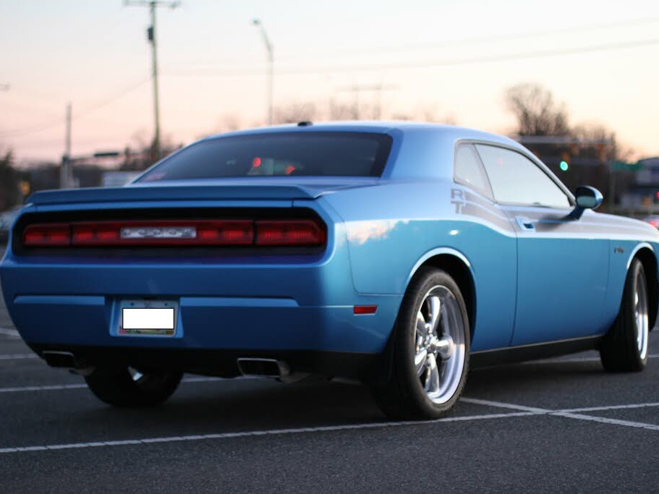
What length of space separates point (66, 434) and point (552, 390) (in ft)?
9.79

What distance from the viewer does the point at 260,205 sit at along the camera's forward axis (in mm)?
5335

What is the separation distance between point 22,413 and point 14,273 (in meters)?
1.01

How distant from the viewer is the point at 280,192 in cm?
535

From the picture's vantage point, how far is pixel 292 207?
17.4 feet

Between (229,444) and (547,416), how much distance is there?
1.72 meters

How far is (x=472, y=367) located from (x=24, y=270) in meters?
2.41

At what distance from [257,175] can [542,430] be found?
207 centimetres

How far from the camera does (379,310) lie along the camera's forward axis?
219 inches

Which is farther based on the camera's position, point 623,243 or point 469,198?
point 623,243

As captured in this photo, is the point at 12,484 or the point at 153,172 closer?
the point at 12,484

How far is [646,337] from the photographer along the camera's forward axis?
27.7 ft

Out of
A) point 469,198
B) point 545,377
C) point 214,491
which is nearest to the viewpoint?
point 214,491

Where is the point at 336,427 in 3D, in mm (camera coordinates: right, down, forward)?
(35, 880, 5848)

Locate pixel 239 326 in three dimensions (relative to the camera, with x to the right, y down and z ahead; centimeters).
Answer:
(-41, 36, 539)

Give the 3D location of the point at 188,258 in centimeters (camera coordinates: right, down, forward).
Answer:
(-64, 5, 546)

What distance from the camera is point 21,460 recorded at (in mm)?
5098

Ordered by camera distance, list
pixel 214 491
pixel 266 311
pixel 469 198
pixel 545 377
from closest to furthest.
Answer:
pixel 214 491
pixel 266 311
pixel 469 198
pixel 545 377

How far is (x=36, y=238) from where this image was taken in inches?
234

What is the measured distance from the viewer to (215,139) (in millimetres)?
7147

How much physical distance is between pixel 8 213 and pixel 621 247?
195ft

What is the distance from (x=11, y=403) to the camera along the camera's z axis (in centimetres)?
695

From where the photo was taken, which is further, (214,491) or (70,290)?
(70,290)
